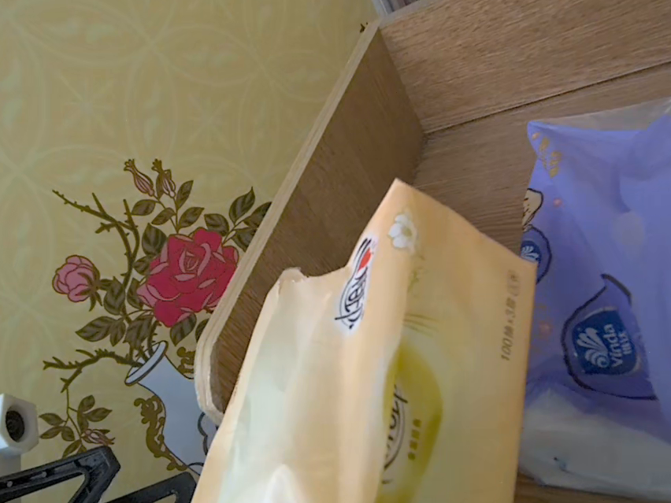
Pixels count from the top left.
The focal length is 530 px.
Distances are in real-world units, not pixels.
Query: How far does point (x=573, y=33) sit from point (x=339, y=442)? Answer in a sentence.
Result: I get 29.6 centimetres.
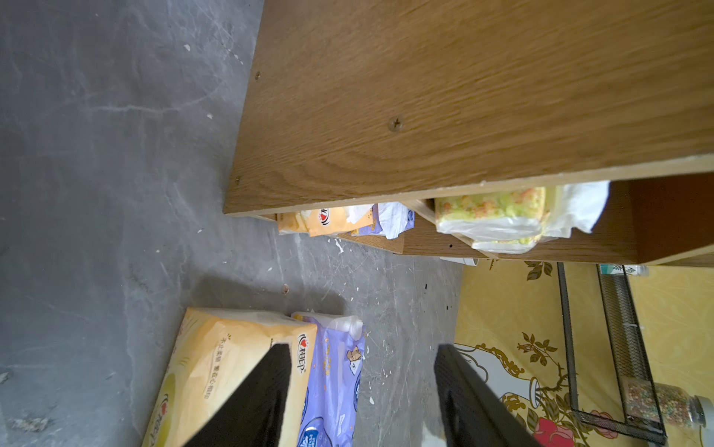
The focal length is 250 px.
Query: How far does point (x=555, y=86) sit from point (x=118, y=401)? Answer in a sentence.
Result: I get 27.9 centimetres.
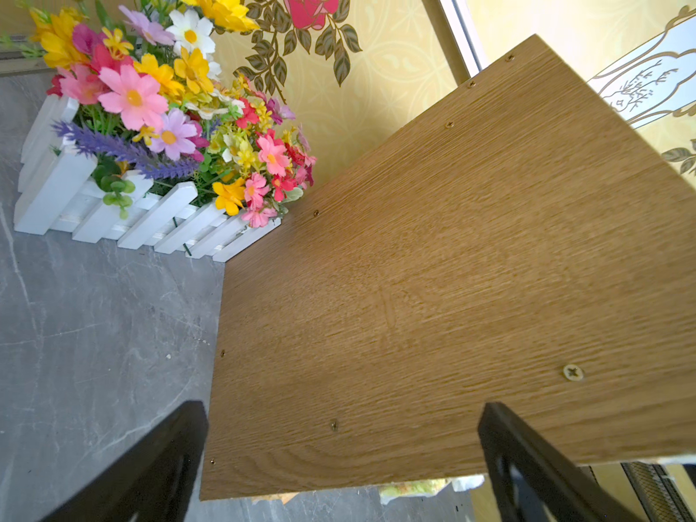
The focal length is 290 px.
Query: How far does point (x=144, y=125) sit from point (x=91, y=101)? Answer in a sentence.
Result: I get 3.1 centimetres.
